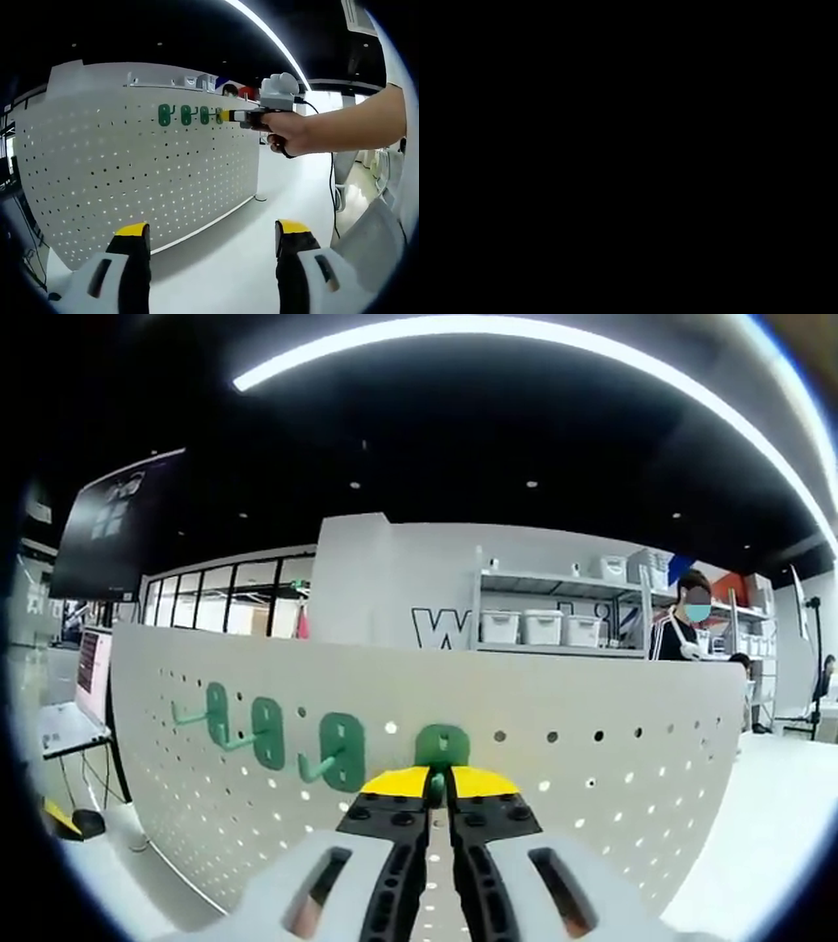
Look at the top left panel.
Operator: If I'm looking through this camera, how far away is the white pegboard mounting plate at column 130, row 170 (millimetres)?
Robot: Roughly 225 mm.
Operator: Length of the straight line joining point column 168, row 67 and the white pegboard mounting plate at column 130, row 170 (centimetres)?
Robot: I'd say 312.2 cm.
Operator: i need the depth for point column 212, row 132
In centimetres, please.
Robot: Around 34.4 cm.
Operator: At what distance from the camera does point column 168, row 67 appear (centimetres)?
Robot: It's roughly 244.0 cm from the lens.
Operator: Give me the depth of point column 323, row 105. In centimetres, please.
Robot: Roughly 368.3 cm.
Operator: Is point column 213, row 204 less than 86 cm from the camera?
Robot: Yes.
